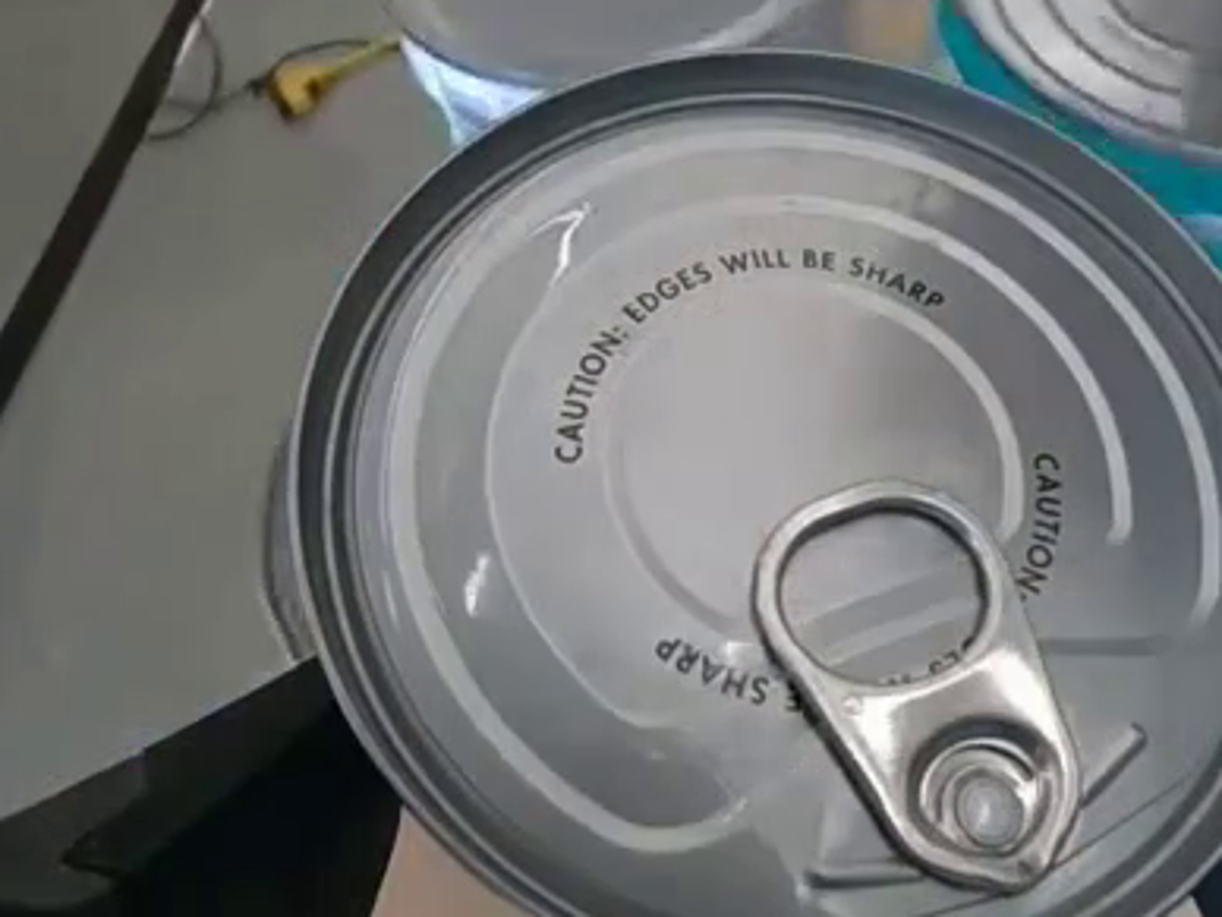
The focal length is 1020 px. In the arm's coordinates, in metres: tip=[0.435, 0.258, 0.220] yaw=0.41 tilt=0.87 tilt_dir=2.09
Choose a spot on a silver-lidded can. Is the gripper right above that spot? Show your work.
Silver-lidded can: pixel (820, 515)
Where the gripper would land: (780, 669)
Error right in the picture ≈ 0.004 m
Error up in the picture ≈ 0.000 m
Picture right, in the arm's axes = (cos(yaw), sin(yaw)) = (cos(0.41), sin(0.41)) = (0.917, 0.399)
Picture up, in the arm's axes = (-sin(yaw), cos(yaw)) = (-0.399, 0.917)
Move = error right × picture right + error up × picture up = 0.004 × (0.917, 0.399) + 0.000 × (-0.399, 0.917) = (0.004, 0.002) m
New position = tip + move = (0.435, 0.258) + (0.004, 0.002) = (0.439, 0.260) m
Length of the move = √(0.004² + 0.002²) = 0.004 m
Lined up (within 0.02 m)? 0.004 < 0.02, so yes
